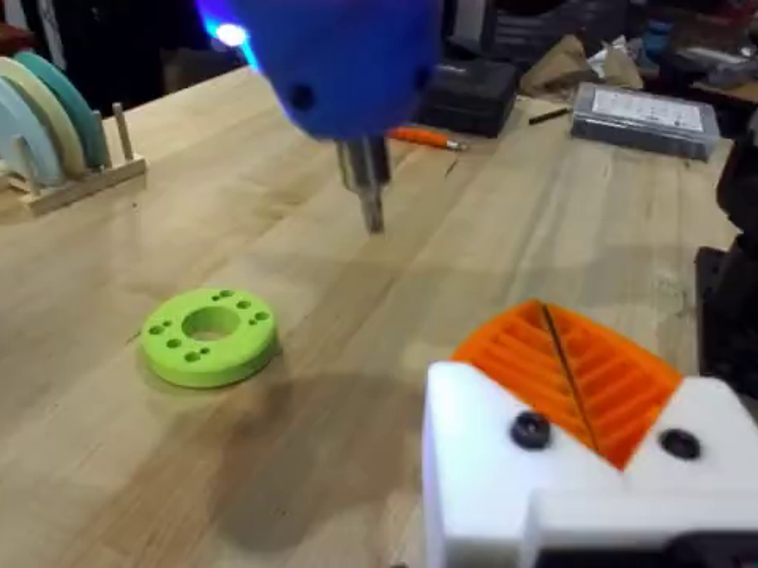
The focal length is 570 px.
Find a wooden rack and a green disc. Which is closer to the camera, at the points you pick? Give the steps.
Wooden rack: at (41, 198), depth ≈ 51.8 cm
Green disc: at (210, 330), depth ≈ 40.8 cm
Depths: 40.8 < 51.8
Answer: green disc
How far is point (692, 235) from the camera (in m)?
0.605
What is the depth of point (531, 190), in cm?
65.8
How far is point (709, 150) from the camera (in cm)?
77.8
